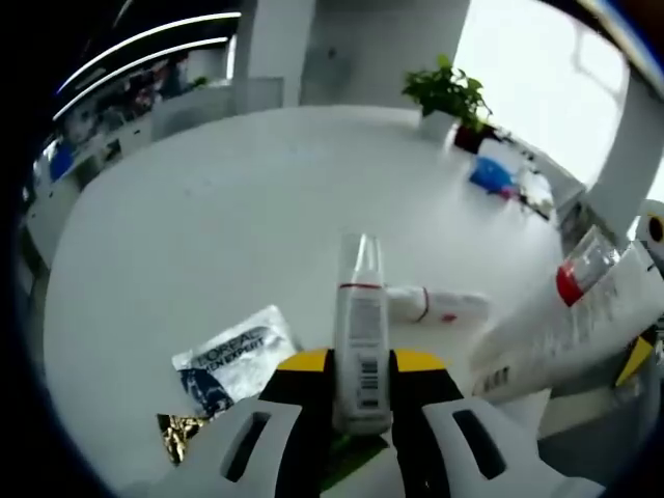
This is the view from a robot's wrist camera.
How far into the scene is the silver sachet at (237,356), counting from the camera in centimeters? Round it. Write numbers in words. Fifteen centimetres.
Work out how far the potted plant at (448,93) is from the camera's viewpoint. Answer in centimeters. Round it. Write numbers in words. Sixty centimetres.
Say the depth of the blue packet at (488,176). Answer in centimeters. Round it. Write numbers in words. Forty-seven centimetres.
